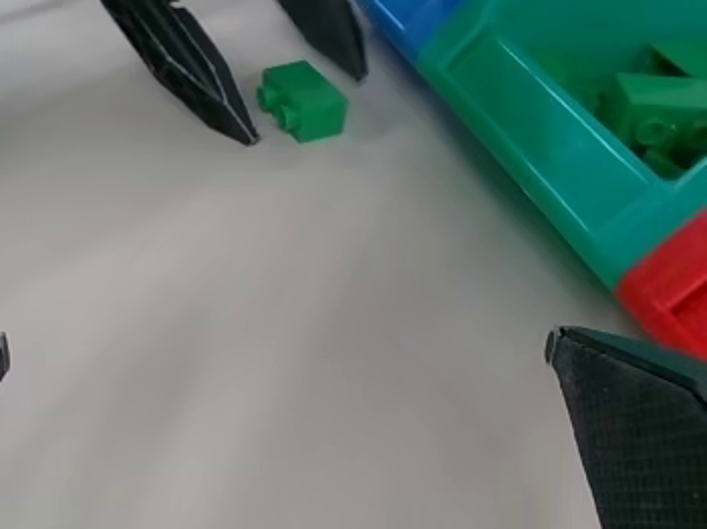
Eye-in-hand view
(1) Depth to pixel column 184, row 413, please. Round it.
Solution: Approx. 20 centimeters
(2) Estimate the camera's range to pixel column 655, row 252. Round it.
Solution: Approx. 22 centimeters
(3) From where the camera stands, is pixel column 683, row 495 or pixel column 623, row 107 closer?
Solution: Pixel column 683, row 495
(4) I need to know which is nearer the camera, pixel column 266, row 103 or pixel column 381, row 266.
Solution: Pixel column 381, row 266
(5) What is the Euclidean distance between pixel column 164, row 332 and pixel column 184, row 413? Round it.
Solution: Approx. 3 centimeters
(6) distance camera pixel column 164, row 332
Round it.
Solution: Approx. 22 centimeters
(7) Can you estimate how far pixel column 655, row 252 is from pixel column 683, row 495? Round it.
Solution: Approx. 15 centimeters
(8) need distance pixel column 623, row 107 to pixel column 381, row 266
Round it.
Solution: Approx. 10 centimeters
